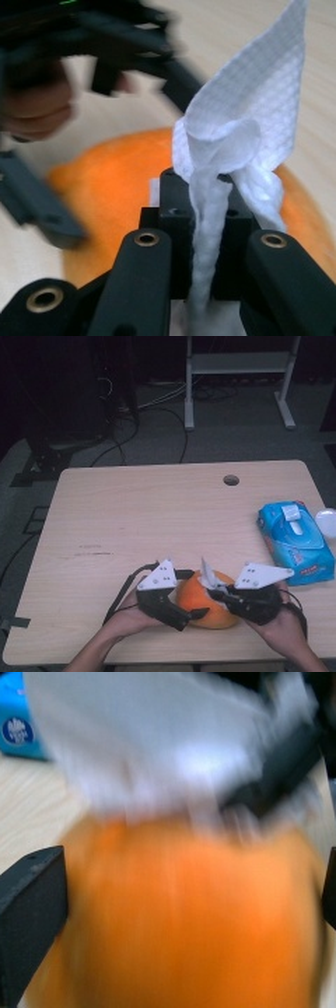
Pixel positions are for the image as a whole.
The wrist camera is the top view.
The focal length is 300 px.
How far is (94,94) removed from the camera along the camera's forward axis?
0.32 metres

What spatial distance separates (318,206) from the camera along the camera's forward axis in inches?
9.11

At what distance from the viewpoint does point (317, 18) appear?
44.2 centimetres

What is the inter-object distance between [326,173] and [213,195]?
209 millimetres

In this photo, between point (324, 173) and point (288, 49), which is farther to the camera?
point (324, 173)

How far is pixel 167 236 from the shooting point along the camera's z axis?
71mm

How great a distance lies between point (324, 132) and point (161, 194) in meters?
0.25

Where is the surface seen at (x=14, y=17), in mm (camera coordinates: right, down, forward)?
(-62, -61, 120)

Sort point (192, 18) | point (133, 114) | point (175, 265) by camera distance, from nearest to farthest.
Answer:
1. point (175, 265)
2. point (133, 114)
3. point (192, 18)

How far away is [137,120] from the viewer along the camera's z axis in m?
0.29

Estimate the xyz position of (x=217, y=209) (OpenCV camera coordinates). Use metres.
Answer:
(0.013, 0.011, 0.078)

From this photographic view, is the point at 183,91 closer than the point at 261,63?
No

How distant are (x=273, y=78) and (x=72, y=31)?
0.10 meters

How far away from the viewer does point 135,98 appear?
12.51 inches

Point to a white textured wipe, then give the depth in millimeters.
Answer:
(244, 133), 95 millimeters

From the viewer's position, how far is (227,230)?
0.08m

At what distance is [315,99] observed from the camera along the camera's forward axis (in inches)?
12.46

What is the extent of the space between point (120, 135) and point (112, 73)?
0.376 feet
